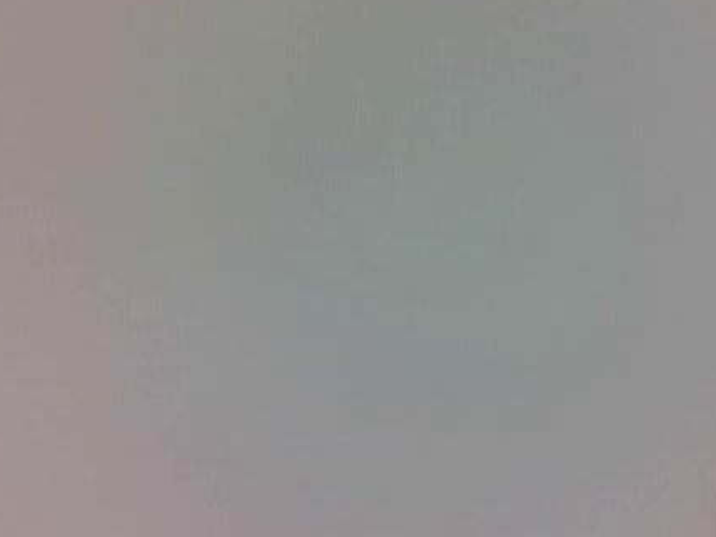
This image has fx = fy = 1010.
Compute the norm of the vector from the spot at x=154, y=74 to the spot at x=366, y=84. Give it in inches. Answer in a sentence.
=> distance from the spot at x=154, y=74 to the spot at x=366, y=84 is roughly 2.5 inches
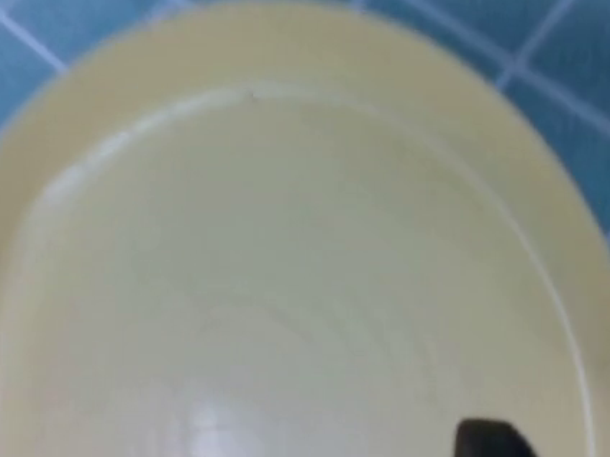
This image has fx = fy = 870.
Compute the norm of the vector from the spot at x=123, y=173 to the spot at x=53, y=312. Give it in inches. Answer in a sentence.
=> distance from the spot at x=123, y=173 to the spot at x=53, y=312 is roughly 1.8 inches
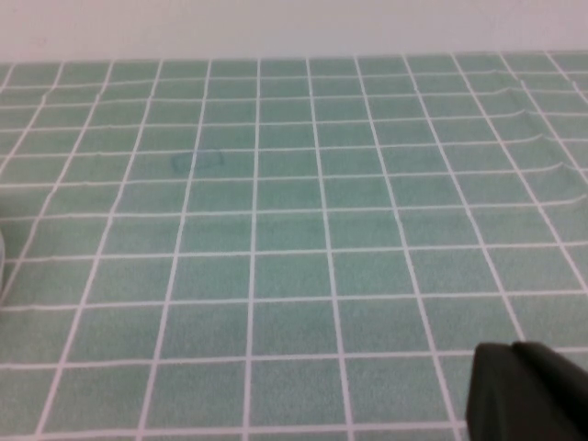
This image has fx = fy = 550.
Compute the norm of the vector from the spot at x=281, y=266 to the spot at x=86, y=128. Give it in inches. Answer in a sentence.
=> distance from the spot at x=281, y=266 to the spot at x=86, y=128 is roughly 8.8 inches
